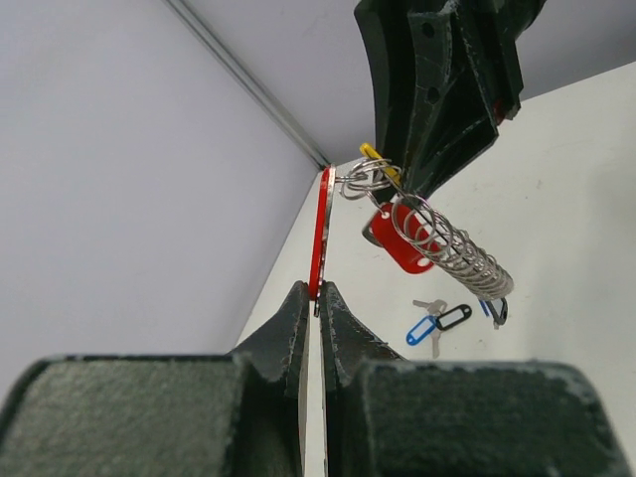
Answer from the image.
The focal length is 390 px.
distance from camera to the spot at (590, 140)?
51.1 cm

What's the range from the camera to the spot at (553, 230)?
46.9 cm

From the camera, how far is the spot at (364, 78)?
78.1 cm

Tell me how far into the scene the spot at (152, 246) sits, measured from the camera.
71.1 cm

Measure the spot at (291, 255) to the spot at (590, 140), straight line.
55.7 cm

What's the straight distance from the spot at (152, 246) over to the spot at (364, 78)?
52.6 cm

